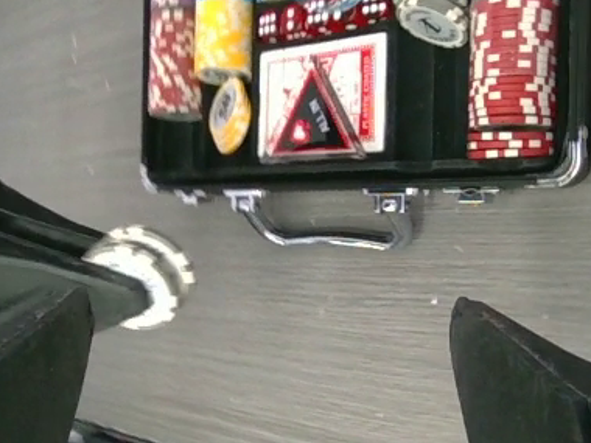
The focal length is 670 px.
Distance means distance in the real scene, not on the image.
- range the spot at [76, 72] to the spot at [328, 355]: 13.4 inches
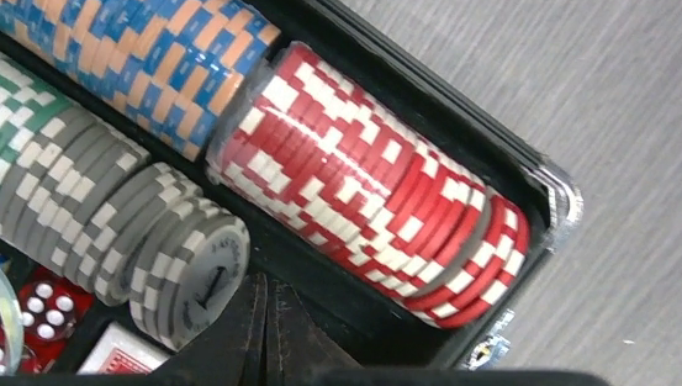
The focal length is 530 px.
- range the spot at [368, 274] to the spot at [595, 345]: 4.1 inches
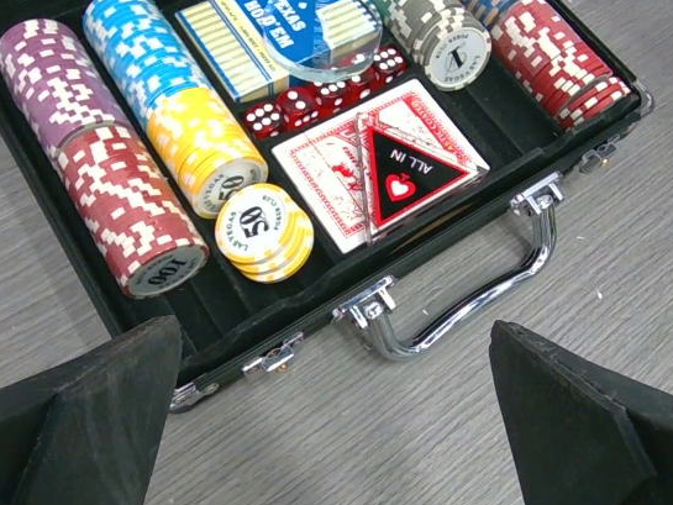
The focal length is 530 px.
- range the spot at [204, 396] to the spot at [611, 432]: 7.5 inches
